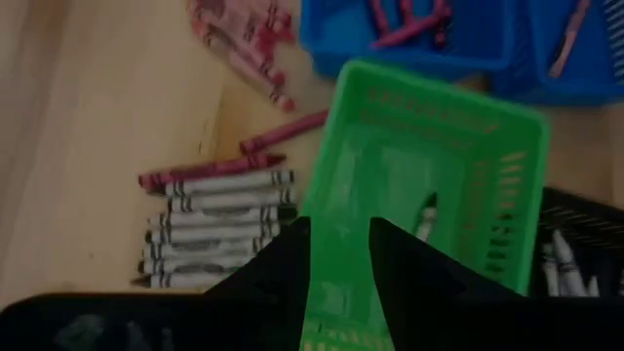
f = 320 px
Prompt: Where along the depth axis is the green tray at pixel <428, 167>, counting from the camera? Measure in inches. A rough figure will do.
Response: 8in or so.

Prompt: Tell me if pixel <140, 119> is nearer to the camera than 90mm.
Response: no

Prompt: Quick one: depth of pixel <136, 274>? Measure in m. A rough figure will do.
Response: Looks like 0.19m.

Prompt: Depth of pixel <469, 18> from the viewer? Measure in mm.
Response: About 198mm from the camera.

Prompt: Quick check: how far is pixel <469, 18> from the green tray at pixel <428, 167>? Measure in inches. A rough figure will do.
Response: About 4in, straight-line.

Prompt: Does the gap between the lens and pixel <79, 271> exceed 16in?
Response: no

